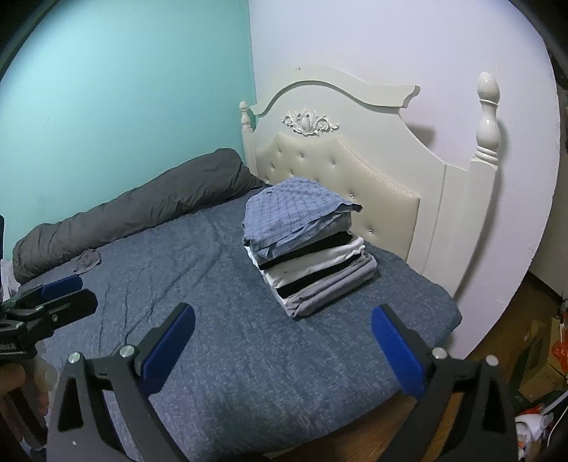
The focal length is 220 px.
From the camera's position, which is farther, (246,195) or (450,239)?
(246,195)

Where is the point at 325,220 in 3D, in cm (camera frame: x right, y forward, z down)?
(8.2, 42.4, -4.6)

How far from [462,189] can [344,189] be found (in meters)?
0.42

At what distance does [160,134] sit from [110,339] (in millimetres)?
1181

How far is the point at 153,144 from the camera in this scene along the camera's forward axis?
1082 mm

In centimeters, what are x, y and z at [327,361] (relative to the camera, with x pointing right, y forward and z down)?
(8.9, 38.9, 23.8)

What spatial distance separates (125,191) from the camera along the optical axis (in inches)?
43.02

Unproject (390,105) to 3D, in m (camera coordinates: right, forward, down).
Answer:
(0.279, 0.434, -0.362)

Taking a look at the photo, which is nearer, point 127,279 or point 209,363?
point 209,363

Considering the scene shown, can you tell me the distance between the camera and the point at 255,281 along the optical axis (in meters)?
0.65

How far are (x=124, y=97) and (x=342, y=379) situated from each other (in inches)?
65.21

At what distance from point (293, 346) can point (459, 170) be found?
0.56 meters

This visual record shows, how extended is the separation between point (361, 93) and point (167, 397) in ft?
3.01

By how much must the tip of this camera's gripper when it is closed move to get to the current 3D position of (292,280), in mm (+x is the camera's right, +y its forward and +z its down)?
(17, 325, 40)

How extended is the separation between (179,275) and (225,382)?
17.69 inches

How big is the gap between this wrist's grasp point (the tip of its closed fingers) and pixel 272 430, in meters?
0.33

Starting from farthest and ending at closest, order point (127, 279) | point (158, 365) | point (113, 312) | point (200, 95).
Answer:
point (200, 95) > point (127, 279) > point (113, 312) > point (158, 365)

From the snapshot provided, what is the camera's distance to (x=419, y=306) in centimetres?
44.0

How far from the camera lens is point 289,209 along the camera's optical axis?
456 mm

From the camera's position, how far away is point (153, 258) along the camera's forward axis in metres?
0.80

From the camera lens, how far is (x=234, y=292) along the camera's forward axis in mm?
622

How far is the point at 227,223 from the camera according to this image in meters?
0.99

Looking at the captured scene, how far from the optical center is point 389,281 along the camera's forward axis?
1.737ft

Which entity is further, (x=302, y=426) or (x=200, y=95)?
(x=200, y=95)

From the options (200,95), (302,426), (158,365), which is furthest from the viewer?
(200,95)

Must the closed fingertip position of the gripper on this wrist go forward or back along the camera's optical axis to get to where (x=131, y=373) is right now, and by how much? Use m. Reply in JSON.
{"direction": "back", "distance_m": 0.075}

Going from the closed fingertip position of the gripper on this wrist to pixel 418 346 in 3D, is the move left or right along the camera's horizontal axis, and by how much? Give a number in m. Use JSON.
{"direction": "right", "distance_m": 0.055}
